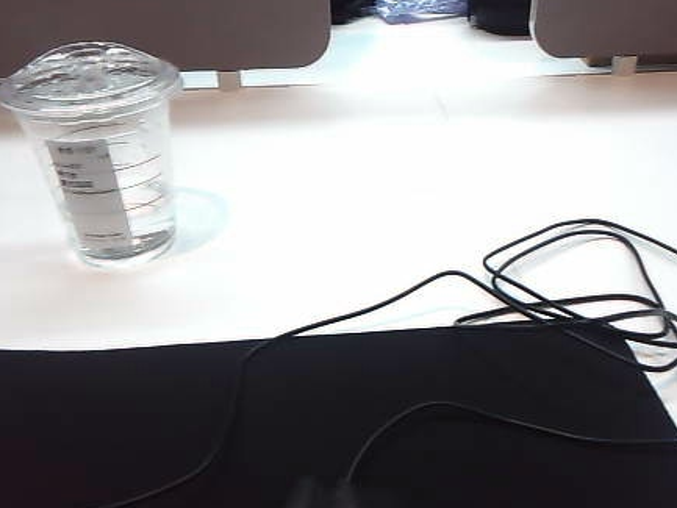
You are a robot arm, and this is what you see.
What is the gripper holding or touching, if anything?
Nothing that can be seen.
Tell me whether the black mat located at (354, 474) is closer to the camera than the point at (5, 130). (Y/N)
Y
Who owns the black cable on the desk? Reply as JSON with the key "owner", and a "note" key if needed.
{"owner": null, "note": "The photo doesn't show who owns the cable."}
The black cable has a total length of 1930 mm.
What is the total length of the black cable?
1930 mm
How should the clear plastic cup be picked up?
Grip it gently around the sides and keep it upright, since thin plastic can be squashed easily.
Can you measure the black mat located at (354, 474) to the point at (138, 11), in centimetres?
52.5
